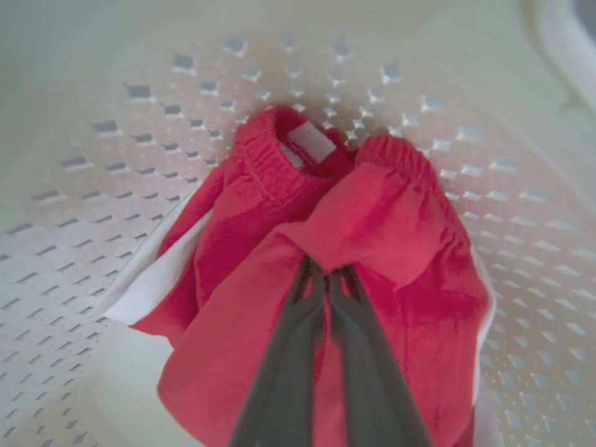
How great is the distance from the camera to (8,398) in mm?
146

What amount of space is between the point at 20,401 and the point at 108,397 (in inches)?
2.29

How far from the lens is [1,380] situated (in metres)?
0.136

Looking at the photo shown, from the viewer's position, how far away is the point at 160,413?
21.2 cm

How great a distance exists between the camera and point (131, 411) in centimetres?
21.1

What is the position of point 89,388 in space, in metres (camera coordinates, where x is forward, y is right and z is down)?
(0.201, -0.130, 0.103)

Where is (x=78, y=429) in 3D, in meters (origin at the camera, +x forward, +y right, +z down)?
(0.202, -0.138, 0.130)

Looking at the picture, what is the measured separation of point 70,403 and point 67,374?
0.104ft

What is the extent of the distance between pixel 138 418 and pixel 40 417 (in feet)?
0.181

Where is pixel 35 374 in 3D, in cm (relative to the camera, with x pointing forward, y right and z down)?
(15.5, -12.6, 7.3)

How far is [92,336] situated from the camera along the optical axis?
17.9 cm

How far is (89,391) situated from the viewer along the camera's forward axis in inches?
7.96

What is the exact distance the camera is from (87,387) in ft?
0.658

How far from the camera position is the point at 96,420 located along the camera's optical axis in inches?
8.20

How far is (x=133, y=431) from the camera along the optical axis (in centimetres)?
21.4
